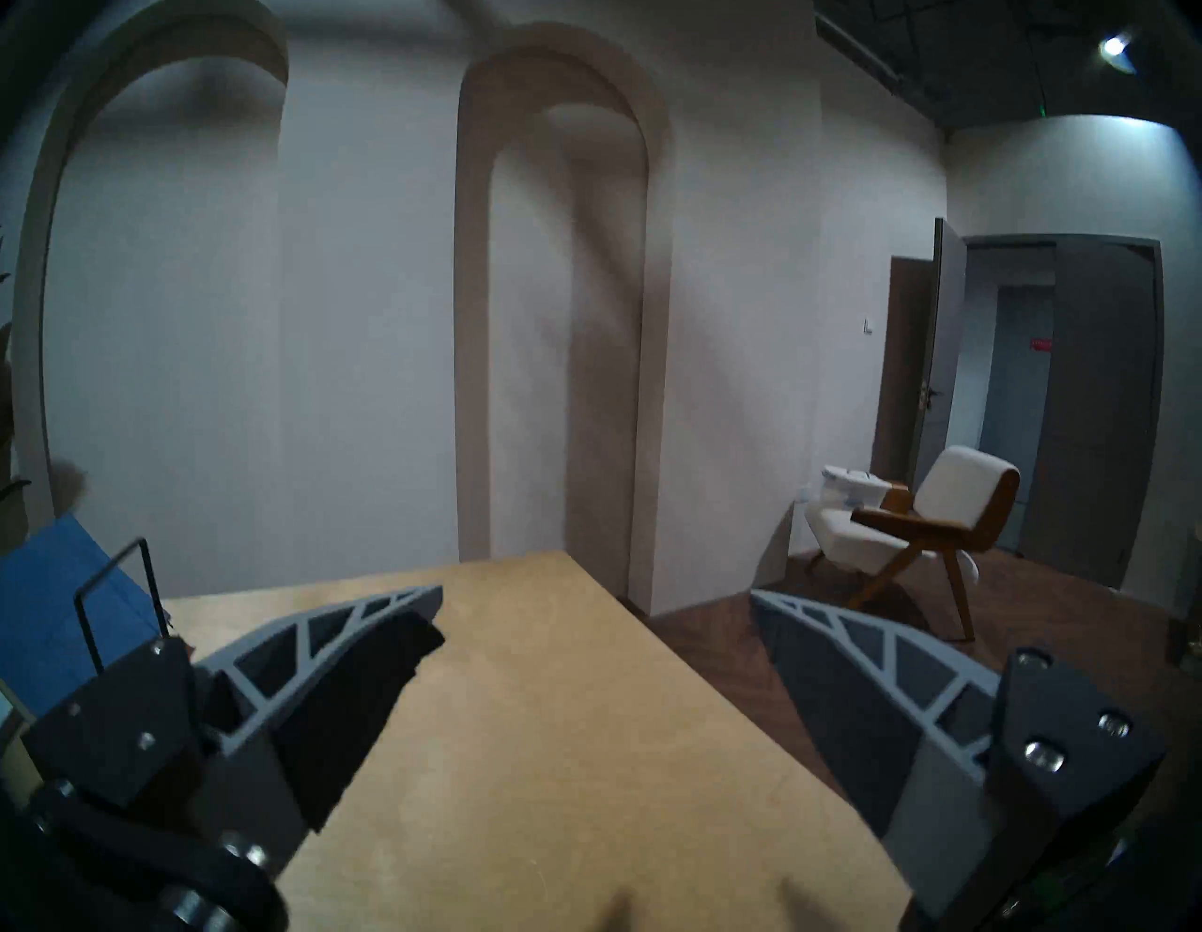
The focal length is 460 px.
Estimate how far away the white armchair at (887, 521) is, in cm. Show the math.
Actual span: about 75.3 cm
Edge pixels: (815, 501), (986, 550)
Span in the image = sqrt((986 - 815)^2 + (550 - 501)^2) = 178 px
Distance = focal length * actual span / span in the image = 460 * 75.3 / 178 = 194.6 cm
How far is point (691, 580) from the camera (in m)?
2.018
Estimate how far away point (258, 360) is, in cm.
126.1
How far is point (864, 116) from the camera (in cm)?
228.8
